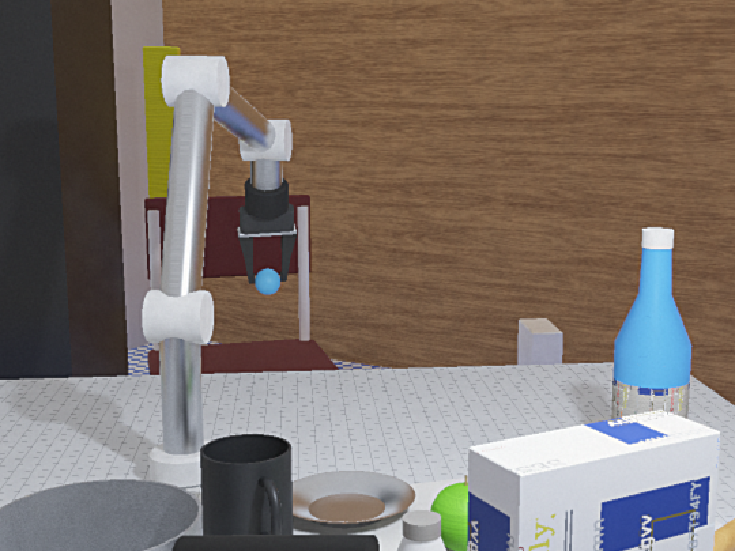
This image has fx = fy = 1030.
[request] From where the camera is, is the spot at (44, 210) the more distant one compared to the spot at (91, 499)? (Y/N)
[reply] Y.
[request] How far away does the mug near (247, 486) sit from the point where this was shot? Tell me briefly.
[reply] From the viewpoint of this photo, the mug near (247, 486) is 955 millimetres away.
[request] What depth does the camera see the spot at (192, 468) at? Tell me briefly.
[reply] In this image, the depth of the spot at (192, 468) is roughly 1147 millimetres.
